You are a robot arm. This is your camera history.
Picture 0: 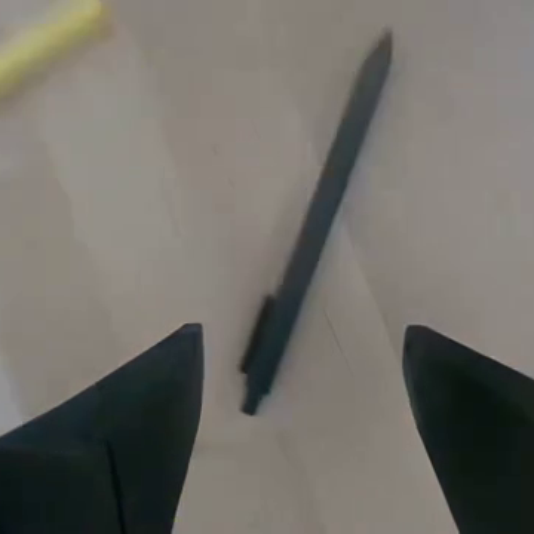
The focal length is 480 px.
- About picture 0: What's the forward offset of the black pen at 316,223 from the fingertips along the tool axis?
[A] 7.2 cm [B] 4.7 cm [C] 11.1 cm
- A
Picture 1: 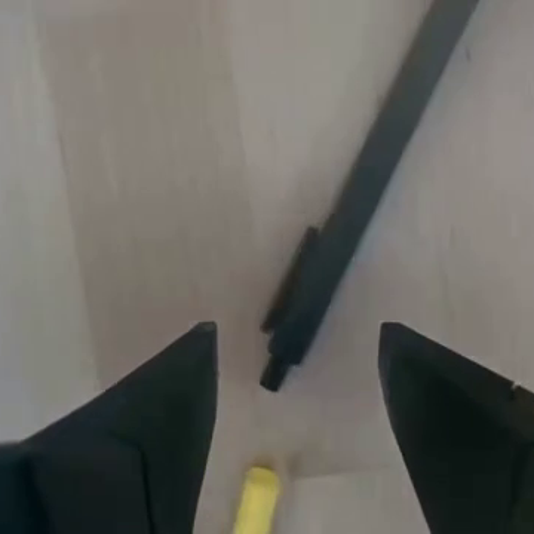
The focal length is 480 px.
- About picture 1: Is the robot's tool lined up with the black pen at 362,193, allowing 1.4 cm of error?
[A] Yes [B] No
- B
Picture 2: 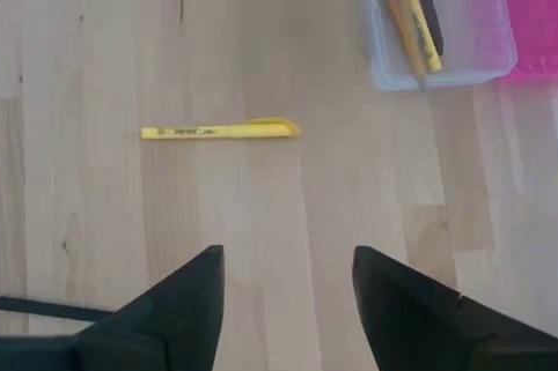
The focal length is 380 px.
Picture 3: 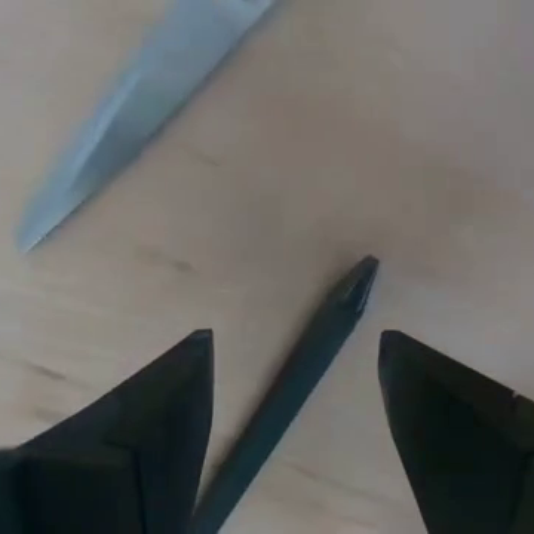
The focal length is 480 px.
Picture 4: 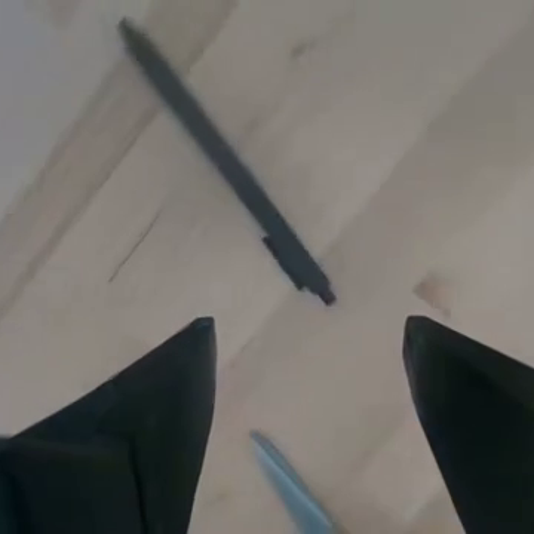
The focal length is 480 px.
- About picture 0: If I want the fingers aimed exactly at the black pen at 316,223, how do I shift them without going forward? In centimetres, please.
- 1.1 cm to the right; 0.8 cm up
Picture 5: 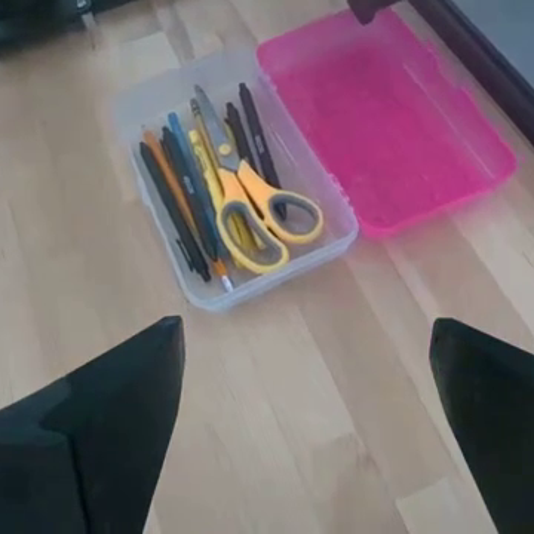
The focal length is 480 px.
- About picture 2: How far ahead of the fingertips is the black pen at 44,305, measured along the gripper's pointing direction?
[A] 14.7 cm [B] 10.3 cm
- A
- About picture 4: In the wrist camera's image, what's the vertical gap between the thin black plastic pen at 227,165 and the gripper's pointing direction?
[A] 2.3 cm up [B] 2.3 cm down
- A
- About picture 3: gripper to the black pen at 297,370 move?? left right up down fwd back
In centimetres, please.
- 0.0 cm to the left; 1.3 cm down; 1.0 cm forward
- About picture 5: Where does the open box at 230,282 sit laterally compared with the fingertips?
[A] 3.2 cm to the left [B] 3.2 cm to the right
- A
